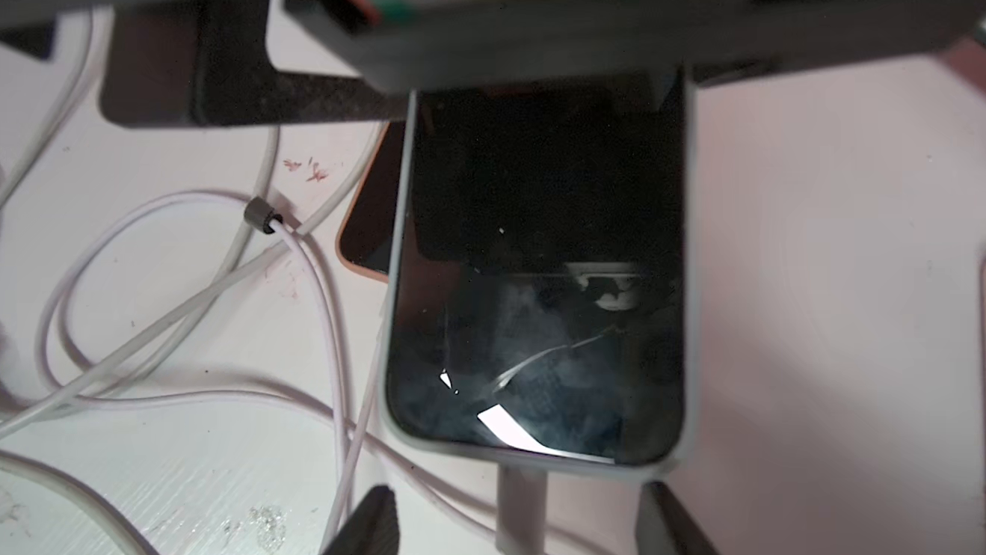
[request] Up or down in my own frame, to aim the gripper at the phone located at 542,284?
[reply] up
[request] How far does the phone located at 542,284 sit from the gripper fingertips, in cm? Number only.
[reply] 4.4
